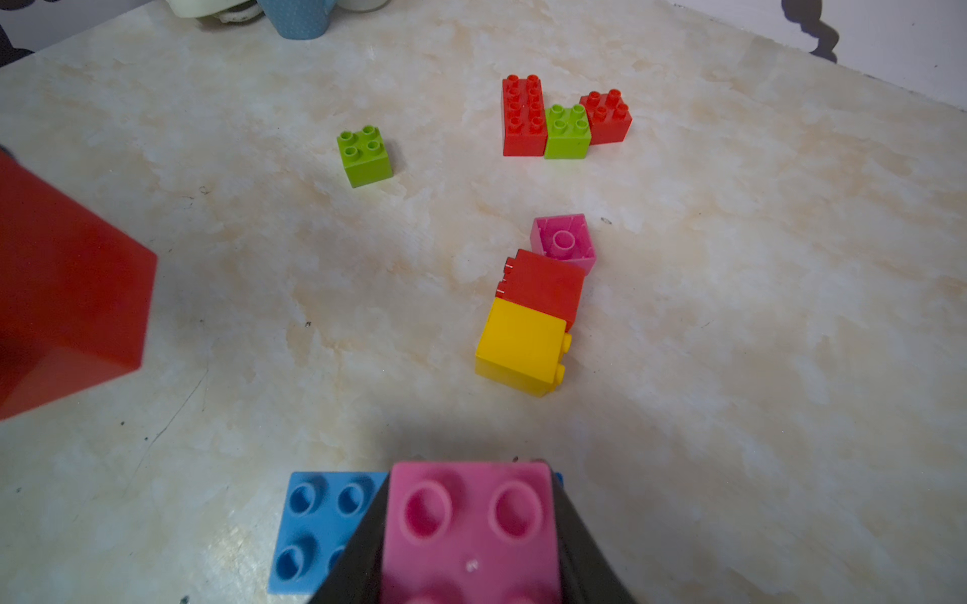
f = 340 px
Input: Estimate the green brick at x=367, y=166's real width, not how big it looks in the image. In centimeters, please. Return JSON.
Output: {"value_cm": 3}
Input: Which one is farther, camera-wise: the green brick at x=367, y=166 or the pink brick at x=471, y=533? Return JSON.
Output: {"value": "green brick"}
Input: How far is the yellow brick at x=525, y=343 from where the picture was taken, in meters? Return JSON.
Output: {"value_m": 0.17}
